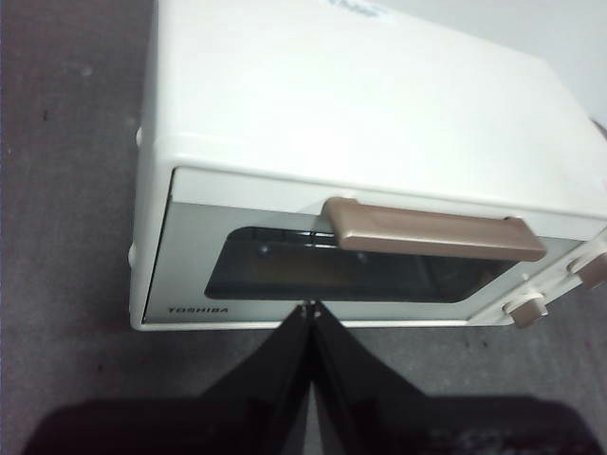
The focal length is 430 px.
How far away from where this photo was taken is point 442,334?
1.444 ft

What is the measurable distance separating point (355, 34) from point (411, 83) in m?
0.054

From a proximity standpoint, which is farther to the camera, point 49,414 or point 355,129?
point 49,414

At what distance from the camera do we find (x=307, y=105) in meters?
0.228

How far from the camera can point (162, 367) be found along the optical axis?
1.059ft

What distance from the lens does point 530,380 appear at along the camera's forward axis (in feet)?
1.458

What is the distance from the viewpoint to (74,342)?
1.020 feet

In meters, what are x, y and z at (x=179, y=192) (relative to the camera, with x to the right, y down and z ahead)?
(-0.057, -0.015, 0.187)

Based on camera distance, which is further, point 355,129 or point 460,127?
point 460,127

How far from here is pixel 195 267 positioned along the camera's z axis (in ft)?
0.814

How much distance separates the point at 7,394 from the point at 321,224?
0.771 feet

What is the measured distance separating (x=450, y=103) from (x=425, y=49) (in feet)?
0.216

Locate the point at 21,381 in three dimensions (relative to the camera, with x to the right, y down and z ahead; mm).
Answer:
(-191, 102, 285)

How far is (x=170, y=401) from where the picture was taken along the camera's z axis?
5.7cm

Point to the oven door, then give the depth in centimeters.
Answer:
[191, 257], 23.8 centimeters

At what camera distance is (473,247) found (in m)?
0.229

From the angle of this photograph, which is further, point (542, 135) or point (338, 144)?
point (542, 135)

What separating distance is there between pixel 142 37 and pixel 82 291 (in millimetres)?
368
